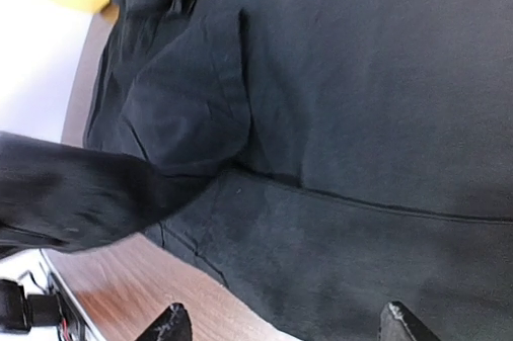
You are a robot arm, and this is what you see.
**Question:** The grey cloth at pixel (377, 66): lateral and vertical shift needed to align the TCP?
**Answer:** Right: 5.4 centimeters, up: 5.0 centimeters.

